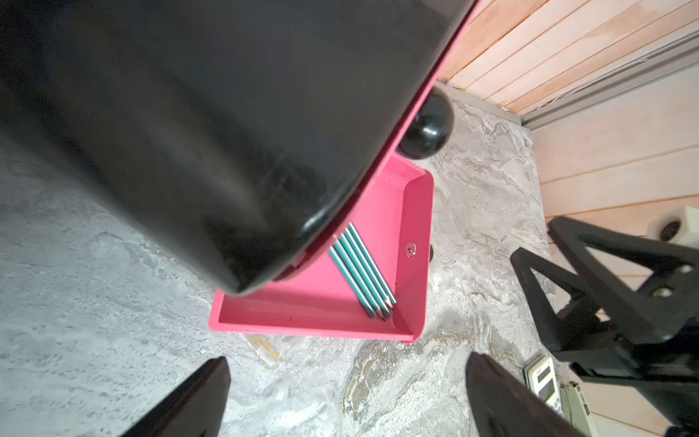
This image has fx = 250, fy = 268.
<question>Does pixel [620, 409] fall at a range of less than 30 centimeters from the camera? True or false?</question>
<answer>false</answer>
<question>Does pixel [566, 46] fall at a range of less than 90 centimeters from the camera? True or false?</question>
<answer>true</answer>
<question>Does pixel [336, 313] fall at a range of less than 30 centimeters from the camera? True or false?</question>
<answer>true</answer>
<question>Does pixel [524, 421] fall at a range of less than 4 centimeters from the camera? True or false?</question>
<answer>false</answer>
